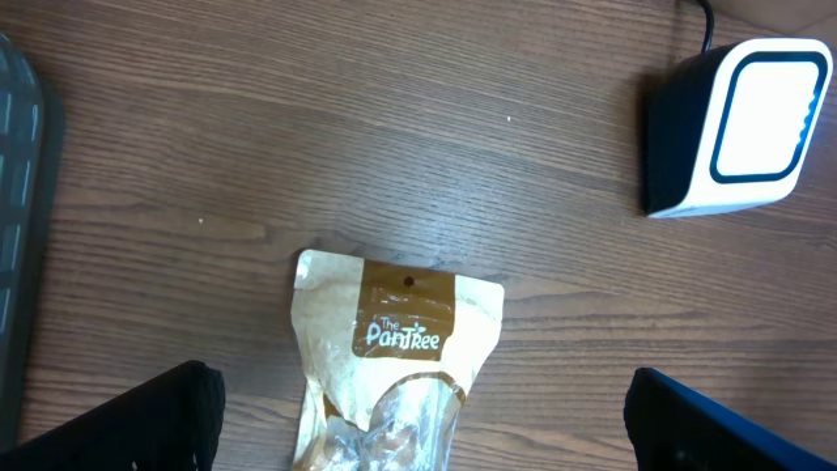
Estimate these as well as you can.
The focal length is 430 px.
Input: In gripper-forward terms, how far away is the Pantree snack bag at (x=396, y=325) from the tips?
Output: 159 millimeters
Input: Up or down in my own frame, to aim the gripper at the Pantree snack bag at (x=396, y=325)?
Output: down
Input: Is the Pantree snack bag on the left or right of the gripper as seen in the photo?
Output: left
